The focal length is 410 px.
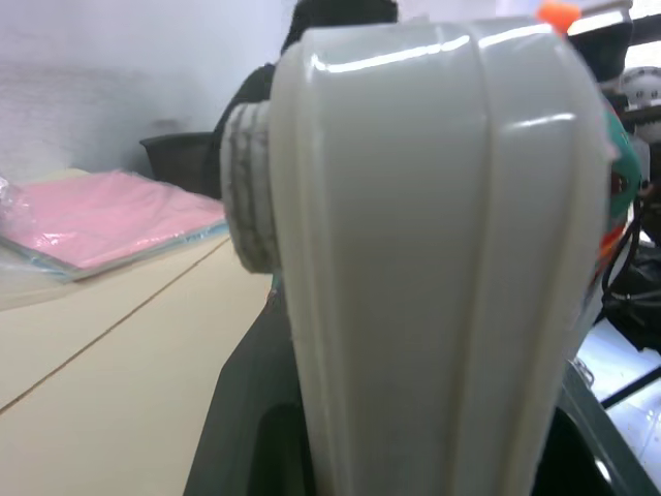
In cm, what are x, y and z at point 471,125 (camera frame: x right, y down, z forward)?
(2.0, -1.8, 5.7)

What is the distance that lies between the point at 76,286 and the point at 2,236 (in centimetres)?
11.3

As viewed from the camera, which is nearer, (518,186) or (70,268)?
(518,186)

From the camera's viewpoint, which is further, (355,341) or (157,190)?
(157,190)

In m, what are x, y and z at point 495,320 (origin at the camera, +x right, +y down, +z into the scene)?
(0.025, 0.011, 0.062)

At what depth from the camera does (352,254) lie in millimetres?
58

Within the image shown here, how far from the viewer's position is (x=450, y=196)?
0.189 ft

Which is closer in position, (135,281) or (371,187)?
(371,187)

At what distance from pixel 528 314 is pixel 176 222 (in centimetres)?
57.9

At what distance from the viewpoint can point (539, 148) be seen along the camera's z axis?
0.056 metres

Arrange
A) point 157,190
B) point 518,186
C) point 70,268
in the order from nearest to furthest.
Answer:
1. point 518,186
2. point 70,268
3. point 157,190

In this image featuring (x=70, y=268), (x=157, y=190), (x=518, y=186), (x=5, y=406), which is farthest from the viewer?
(x=157, y=190)

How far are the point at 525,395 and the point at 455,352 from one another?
14mm

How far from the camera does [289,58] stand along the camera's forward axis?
61mm

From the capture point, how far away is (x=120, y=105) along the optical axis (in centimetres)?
81.8

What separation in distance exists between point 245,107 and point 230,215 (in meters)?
0.017

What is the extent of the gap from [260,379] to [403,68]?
0.173 ft

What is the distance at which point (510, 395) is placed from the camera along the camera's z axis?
65 mm

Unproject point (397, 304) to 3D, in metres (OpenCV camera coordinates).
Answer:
(0.010, 0.008, 0.060)

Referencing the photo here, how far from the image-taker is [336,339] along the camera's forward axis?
2.38 inches

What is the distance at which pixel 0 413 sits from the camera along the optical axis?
0.290m

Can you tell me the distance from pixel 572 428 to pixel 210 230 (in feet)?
1.864

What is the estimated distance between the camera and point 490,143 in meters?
0.057
